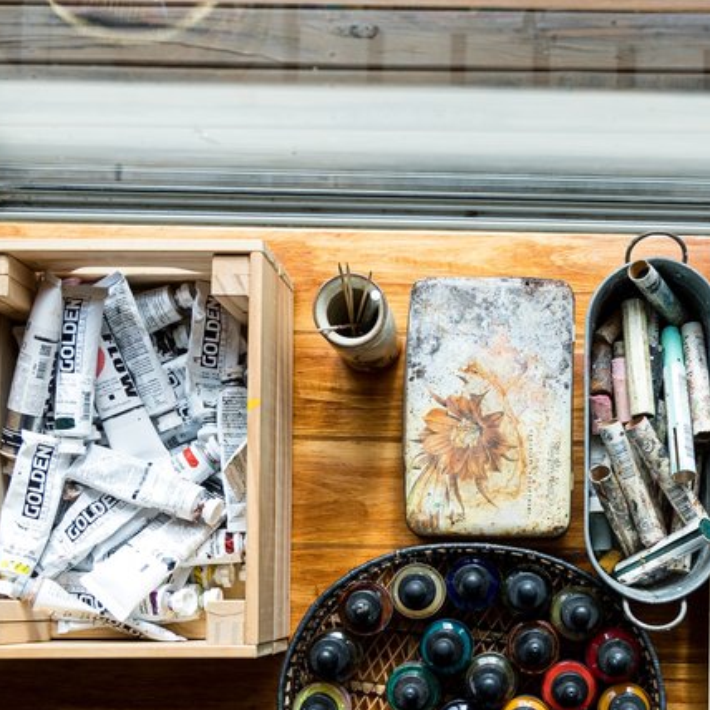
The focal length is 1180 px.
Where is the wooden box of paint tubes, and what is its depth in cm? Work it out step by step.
Pixel: (121, 448)
Edge pixels: (115, 654), (128, 243)
Apparent span = √((128 - 115)² + (654 - 243)²) = 411 px
True span ≈ 33.3 cm
Distance from the camera = focal length × true span / apparent span = 1180 × 33.3 / 411 = 95.6 cm
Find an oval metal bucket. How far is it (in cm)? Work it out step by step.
Pixel: (707, 458)
Edge pixels: (664, 233), (667, 627)
Apparent span = √((667 - 664)² + (627 - 233)²) = 394 px
True span ≈ 32.7 cm
Distance from the camera = focal length × true span / apparent span = 1180 × 32.7 / 394 = 97.9 cm
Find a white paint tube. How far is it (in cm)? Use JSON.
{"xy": [78, 607], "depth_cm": 92.7}
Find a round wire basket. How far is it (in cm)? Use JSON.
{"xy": [486, 636], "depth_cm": 100.9}
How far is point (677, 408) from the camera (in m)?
0.97
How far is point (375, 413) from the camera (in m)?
1.05
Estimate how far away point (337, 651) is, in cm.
95.9
